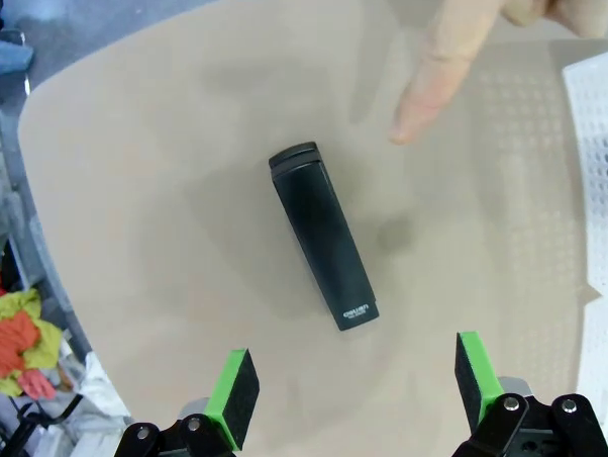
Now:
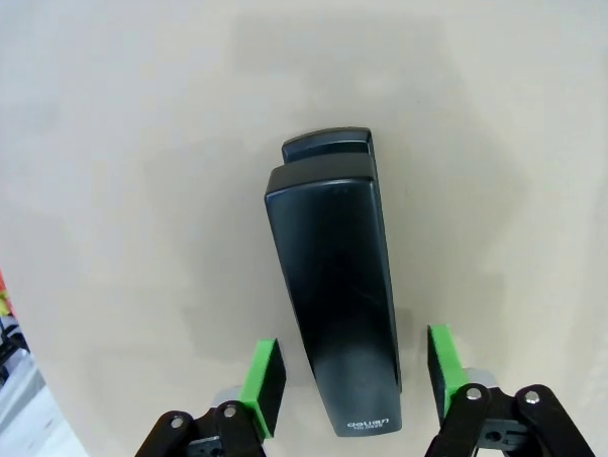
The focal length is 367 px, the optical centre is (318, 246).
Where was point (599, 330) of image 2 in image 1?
[504, 233]
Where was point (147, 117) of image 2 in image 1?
[181, 162]
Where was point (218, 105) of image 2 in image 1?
[225, 147]
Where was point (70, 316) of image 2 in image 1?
[135, 316]
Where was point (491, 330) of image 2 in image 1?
[422, 246]
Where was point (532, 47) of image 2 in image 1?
[399, 69]
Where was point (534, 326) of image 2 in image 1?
[451, 238]
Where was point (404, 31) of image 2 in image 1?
[321, 83]
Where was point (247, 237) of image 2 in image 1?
[257, 221]
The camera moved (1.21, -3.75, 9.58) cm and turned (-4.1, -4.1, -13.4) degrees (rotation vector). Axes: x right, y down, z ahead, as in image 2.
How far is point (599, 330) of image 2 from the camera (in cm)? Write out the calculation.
In image 1: (504, 233)
Lens distortion: too large to triangulate
Depth: about 15.1 cm
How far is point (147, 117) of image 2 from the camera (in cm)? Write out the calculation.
In image 1: (181, 162)
Lens distortion: too large to triangulate
Depth: about 13.4 cm
